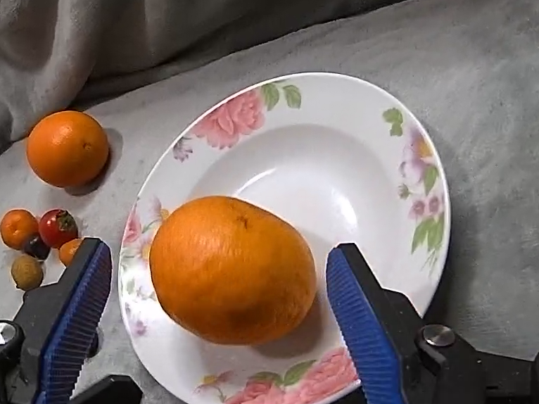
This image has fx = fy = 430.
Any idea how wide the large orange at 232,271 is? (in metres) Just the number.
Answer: 0.069
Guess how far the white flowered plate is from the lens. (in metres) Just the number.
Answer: 0.226
